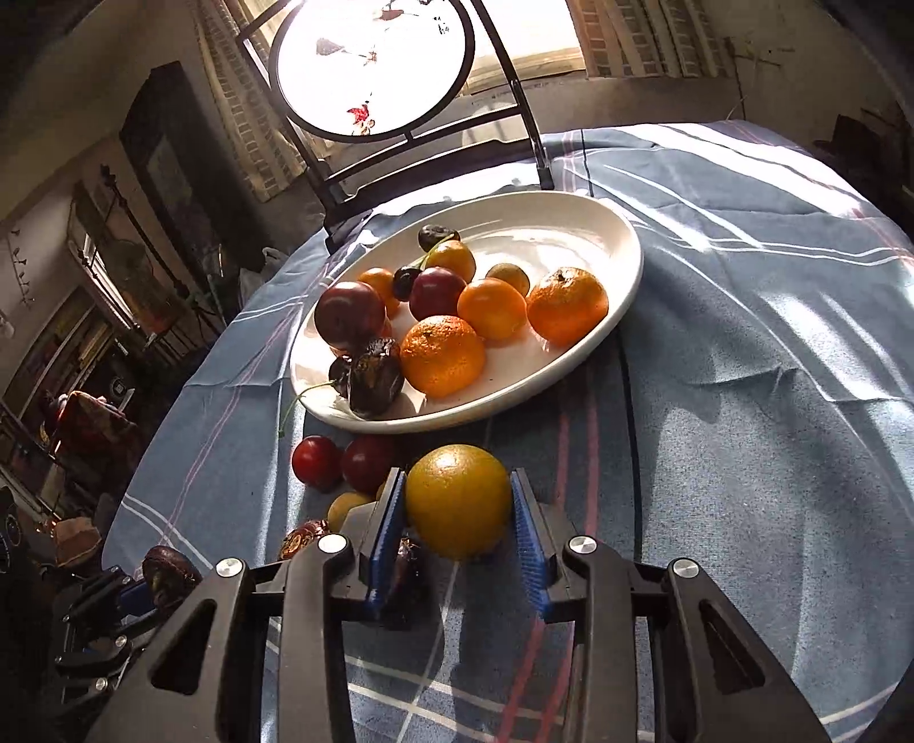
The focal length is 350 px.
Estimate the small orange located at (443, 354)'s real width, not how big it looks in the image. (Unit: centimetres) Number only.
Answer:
4.2
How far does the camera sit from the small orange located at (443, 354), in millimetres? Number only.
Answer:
173
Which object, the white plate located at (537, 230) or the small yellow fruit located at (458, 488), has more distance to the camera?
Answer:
white plate
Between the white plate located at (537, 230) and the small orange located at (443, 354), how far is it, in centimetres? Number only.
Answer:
16.7
